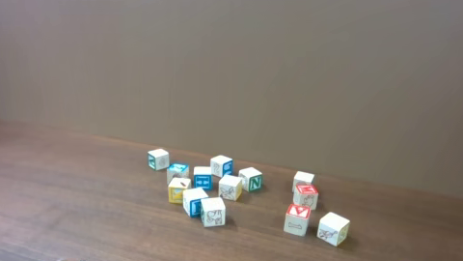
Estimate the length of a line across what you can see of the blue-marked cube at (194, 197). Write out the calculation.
Real size ~ 4.3 cm
Opposite edges: (187, 213), (199, 187)
Size in the image = sqrt((199 - 187)**2 + (213 - 187)**2) = 29 px
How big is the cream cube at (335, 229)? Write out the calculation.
Real size ~ 4.0 cm
Opposite edges: (319, 222), (346, 235)
Size in the image = sqrt((346 - 319)**2 + (235 - 222)**2) = 30 px
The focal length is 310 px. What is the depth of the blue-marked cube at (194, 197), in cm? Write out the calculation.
Depth = focal length * real size / size in the image = 310 * 4.3 / 29 = 46.0 cm
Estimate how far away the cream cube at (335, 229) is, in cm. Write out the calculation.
Depth = focal length * real size / size in the image = 310 * 4.0 / 30 = 41.3 cm
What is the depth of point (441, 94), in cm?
50.1
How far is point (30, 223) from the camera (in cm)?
42.8
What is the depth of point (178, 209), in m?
0.482
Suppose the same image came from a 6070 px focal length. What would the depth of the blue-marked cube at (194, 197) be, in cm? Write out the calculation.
Depth = focal length * real size / size in the image = 6070 * 4.3 / 29 = 900.0 cm
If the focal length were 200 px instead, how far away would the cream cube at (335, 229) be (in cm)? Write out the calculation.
Depth = focal length * real size / size in the image = 200 * 4.0 / 30 = 26.7 cm
